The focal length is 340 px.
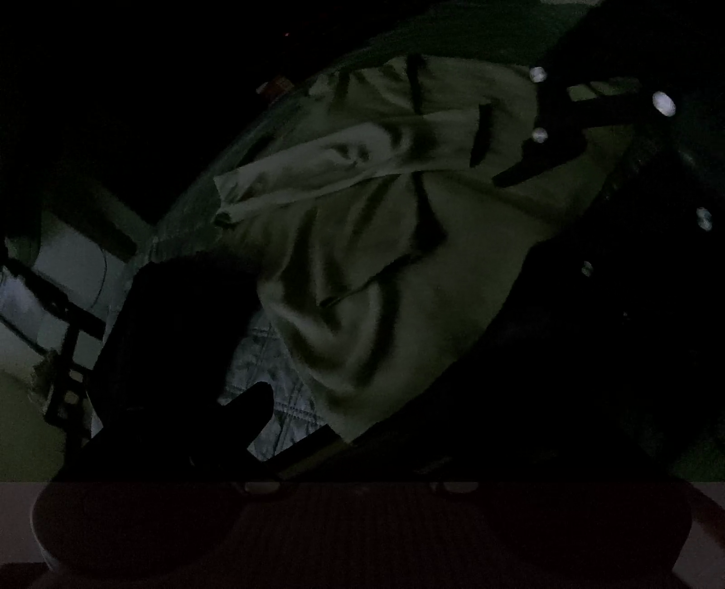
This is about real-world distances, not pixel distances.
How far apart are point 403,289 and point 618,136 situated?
18.9 centimetres

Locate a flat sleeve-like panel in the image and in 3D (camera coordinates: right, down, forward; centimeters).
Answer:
[290,176], at (-7.3, -13.6, 34.9)

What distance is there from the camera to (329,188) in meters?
0.288

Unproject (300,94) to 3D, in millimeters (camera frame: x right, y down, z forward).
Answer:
(-101, -373, 527)

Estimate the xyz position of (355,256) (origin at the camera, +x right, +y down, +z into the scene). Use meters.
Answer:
(0.000, -0.030, 0.229)

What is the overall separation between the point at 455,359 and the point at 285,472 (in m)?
0.125

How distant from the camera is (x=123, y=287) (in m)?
0.650

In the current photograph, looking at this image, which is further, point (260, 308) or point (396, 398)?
point (260, 308)

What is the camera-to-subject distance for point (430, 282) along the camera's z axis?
190mm

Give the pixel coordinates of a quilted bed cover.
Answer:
(281, 385)

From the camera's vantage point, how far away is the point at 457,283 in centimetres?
18.0

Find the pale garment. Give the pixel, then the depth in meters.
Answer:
(385,253), 0.211 meters

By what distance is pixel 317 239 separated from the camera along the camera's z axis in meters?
0.263

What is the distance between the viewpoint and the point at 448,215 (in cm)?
20.2

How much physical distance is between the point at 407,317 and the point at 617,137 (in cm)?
19.3

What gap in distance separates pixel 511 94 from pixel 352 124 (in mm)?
175

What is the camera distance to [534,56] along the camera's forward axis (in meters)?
0.255

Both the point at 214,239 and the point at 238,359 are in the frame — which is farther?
the point at 214,239

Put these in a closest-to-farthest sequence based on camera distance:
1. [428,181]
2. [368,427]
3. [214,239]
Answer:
[368,427] < [428,181] < [214,239]

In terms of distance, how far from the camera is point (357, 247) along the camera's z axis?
0.762ft
